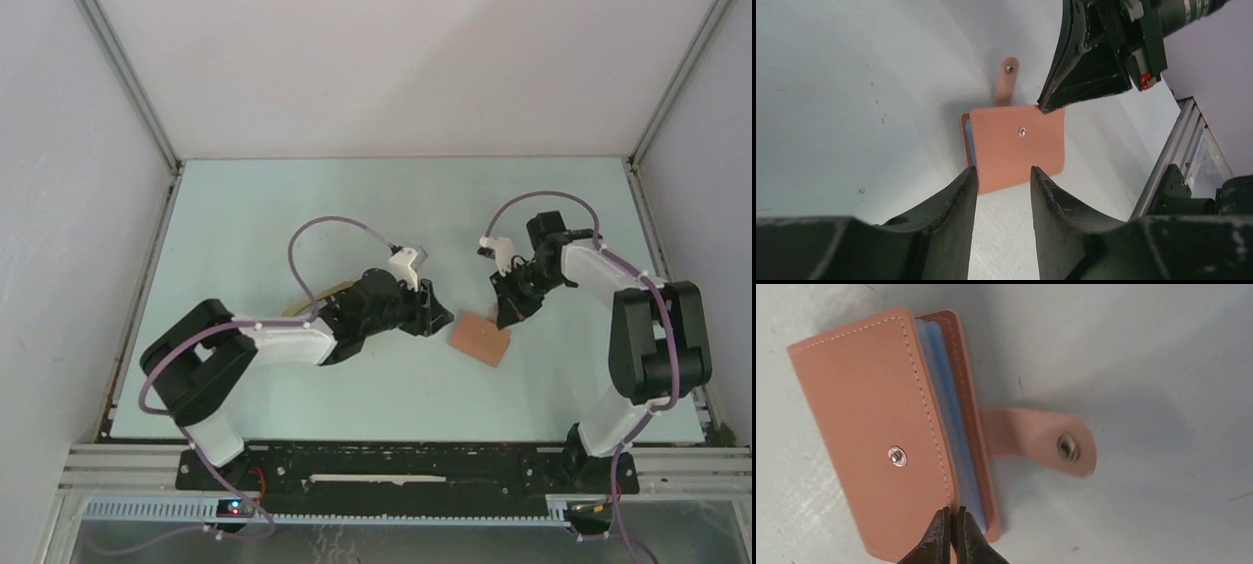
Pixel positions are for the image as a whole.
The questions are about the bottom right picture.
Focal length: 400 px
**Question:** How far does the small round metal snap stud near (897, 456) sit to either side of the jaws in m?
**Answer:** Taken left-right from the claw, the small round metal snap stud near (897, 456) is located 0.022m left.

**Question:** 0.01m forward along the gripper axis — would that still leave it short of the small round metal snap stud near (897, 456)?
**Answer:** Yes

